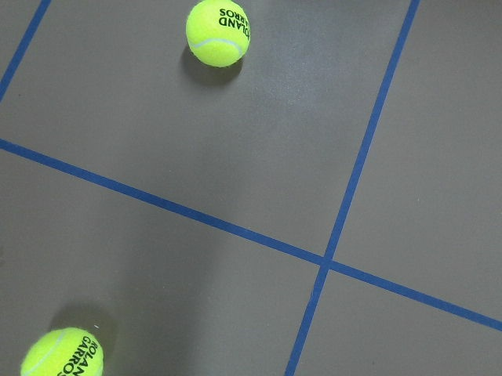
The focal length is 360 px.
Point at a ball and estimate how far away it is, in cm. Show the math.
Pixel: (218, 31)
Endpoints: (186, 33), (249, 33)
Apparent size = 249 - 186 = 63 px
Actual size: about 6.5 cm
Distance = focal length * actual size / apparent size = 360 * 6.5 / 63 = 37.1 cm
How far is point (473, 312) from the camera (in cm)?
40.2
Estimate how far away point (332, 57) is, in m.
0.424
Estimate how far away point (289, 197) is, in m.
0.403
